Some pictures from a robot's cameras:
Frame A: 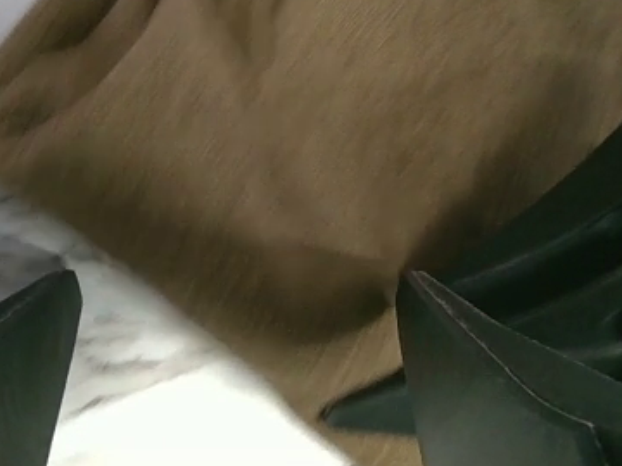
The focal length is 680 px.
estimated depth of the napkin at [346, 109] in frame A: 169 mm.
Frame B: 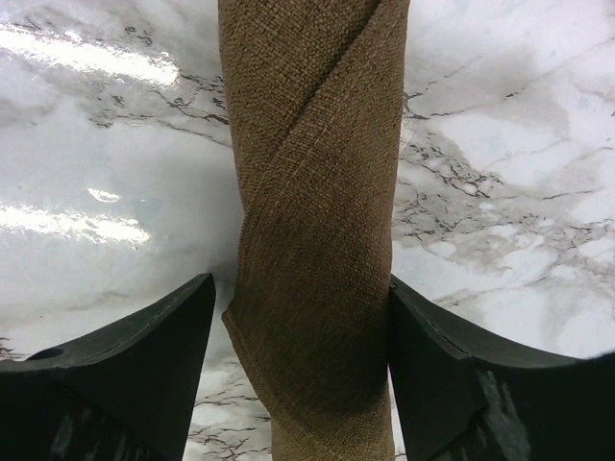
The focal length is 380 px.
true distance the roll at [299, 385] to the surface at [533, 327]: 147 mm.
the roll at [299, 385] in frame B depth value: 123 mm.
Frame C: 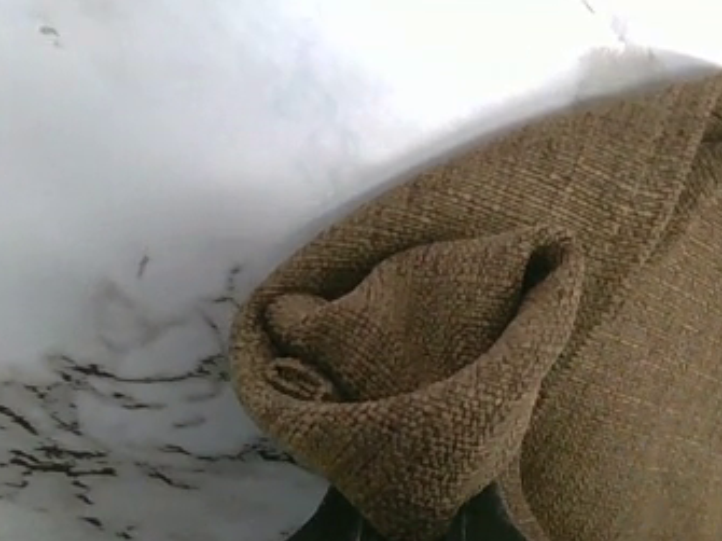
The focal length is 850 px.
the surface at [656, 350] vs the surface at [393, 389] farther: The surface at [656, 350].
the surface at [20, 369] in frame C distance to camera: 121 mm.
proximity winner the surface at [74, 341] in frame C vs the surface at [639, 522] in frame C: The surface at [74, 341] in frame C.
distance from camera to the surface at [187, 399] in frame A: 189 mm.
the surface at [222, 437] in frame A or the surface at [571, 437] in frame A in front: The surface at [571, 437] in frame A.
